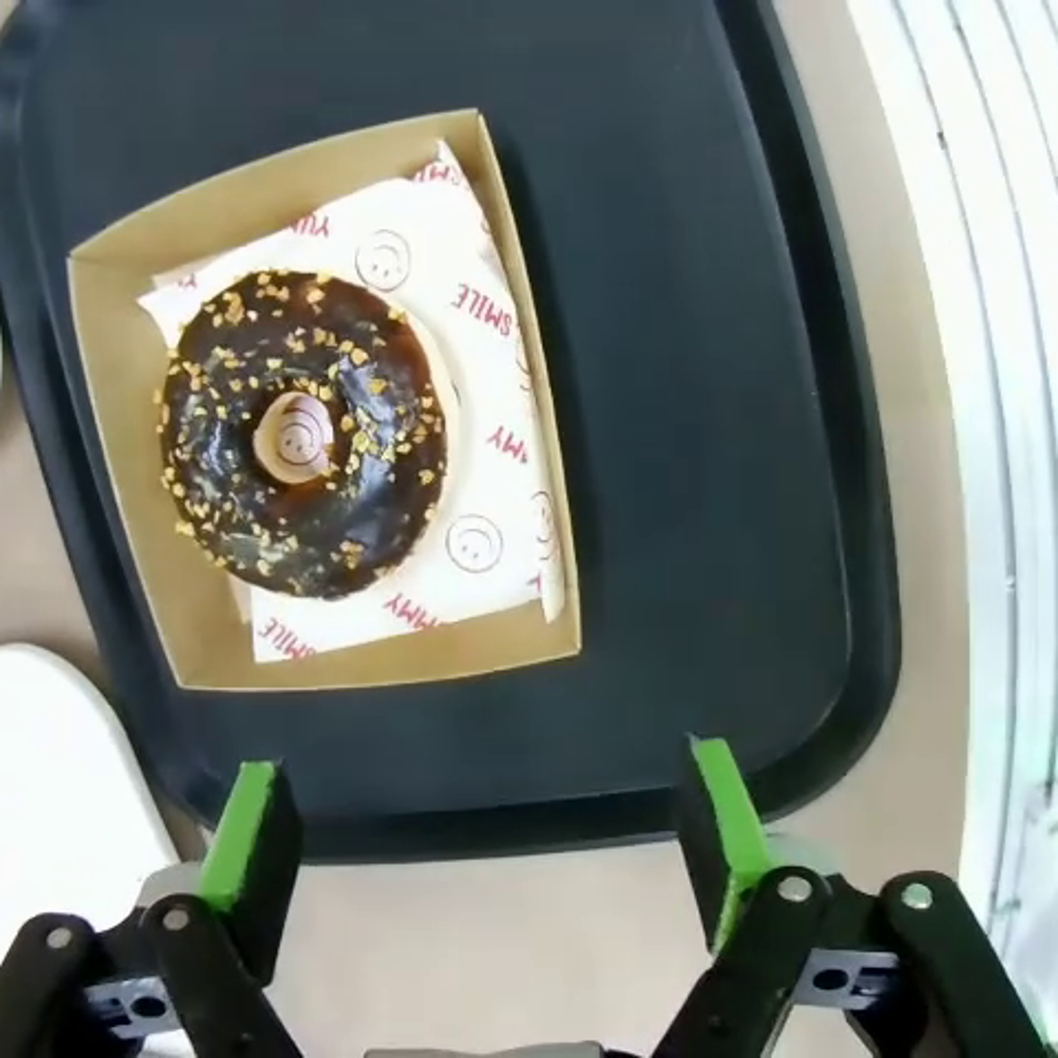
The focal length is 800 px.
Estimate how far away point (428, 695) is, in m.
0.264
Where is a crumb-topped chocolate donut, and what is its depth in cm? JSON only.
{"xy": [303, 428], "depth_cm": 22.7}
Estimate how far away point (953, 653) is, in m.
0.215
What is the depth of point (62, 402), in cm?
26.8
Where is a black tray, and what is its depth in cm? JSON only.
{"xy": [704, 351], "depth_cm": 21.5}
